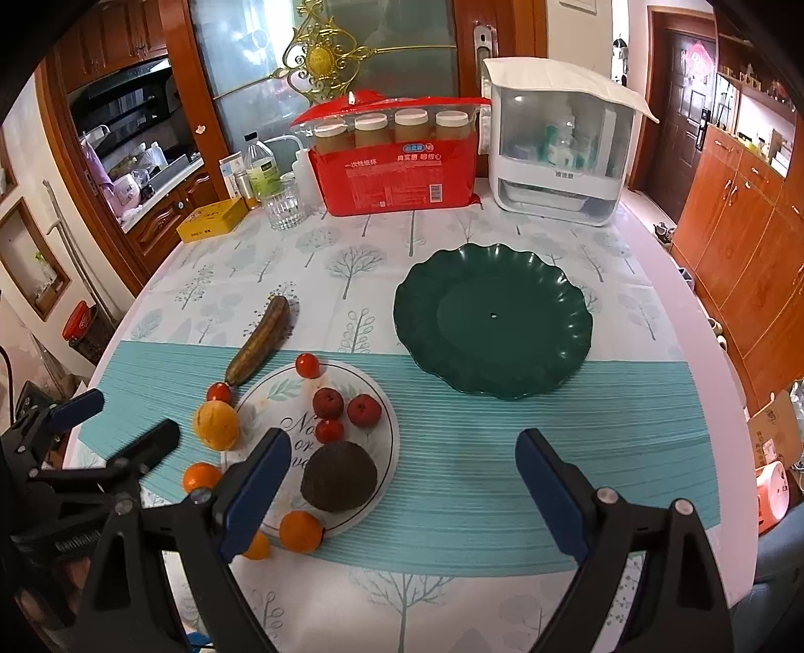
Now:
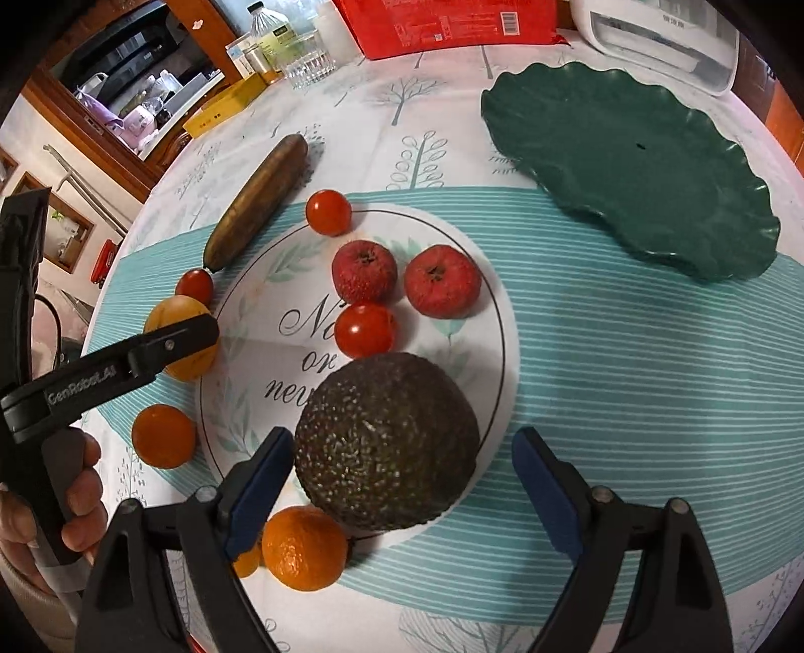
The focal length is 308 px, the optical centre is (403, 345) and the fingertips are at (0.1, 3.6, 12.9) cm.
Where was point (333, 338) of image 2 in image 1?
[312, 434]
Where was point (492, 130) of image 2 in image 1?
[397, 318]
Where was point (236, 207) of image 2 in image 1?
[249, 348]
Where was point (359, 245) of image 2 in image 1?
[326, 391]
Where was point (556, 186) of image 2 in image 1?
[425, 359]
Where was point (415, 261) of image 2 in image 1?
[352, 401]
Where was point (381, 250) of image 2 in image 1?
[336, 394]
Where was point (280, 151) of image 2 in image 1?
[275, 313]
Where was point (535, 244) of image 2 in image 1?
[413, 389]
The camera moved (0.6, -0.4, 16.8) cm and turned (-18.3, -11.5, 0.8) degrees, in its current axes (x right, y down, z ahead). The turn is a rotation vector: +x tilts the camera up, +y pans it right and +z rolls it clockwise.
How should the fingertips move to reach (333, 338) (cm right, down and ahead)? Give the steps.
Match in image 1: (312, 434)
Lens distortion: too large to triangulate
Estimated depth ≈ 15.9 cm
Right of the camera = (x - centre x) × depth / focal length = (333 - 403) × 15.9 / 308 = -3.6 cm
Down from the camera = (y - centre y) × depth / focal length = (338 - 345) × 15.9 / 308 = -0.4 cm
Offset = (right, down, depth) - fingertips = (-3.6, -0.4, 15.9) - (0.1, 3.6, 12.9) = (-3.7, -4.0, 3.0) cm
Would the fingertips close on that exact spot? no
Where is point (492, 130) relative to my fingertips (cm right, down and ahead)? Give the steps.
Match in image 1: (397, 318)
Lens distortion: too large to triangulate
Estimated depth ≈ 14.5 cm
Right of the camera ≈ 5.4 cm
Down from the camera ≈ -12.9 cm
Offset = (right, down, depth) - fingertips = (5.4, -12.9, 14.5) - (0.1, 3.6, 12.9) = (5.3, -16.5, 1.6) cm
Would the fingertips close on that exact spot? no
